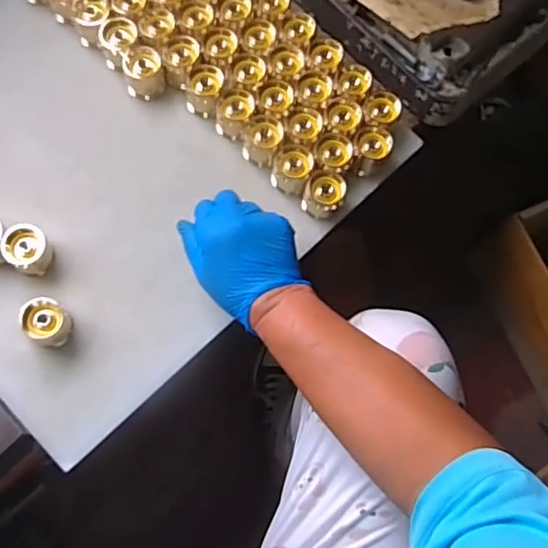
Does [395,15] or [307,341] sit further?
[395,15]

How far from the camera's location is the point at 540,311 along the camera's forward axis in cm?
87.9

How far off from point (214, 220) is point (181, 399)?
0.50 m

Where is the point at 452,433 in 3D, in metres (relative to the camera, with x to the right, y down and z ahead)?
(0.125, 0.113, 0.400)

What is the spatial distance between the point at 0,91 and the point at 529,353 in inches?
34.17

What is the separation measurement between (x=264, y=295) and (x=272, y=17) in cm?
33.6

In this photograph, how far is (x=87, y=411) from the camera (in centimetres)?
53.3

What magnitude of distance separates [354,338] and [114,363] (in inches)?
9.63

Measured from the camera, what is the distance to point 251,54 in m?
0.64

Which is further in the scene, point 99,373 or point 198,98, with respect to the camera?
point 198,98

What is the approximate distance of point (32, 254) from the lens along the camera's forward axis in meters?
0.55

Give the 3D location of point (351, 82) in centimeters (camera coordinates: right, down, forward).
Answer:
(8.0, -19.8, 63.3)

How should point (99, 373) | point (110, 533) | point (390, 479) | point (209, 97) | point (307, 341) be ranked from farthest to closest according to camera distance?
point (110, 533), point (209, 97), point (99, 373), point (307, 341), point (390, 479)

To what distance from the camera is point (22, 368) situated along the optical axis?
1.761 feet

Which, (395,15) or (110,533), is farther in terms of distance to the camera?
(110,533)

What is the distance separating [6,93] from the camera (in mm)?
660

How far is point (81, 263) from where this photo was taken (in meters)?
0.58

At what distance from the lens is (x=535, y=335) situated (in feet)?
3.03

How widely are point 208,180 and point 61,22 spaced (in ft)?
0.85

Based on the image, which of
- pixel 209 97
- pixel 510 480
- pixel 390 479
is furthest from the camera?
pixel 209 97

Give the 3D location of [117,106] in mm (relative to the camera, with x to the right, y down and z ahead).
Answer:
(-174, -182, 648)

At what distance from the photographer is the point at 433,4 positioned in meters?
0.65

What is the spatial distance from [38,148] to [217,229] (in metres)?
0.28
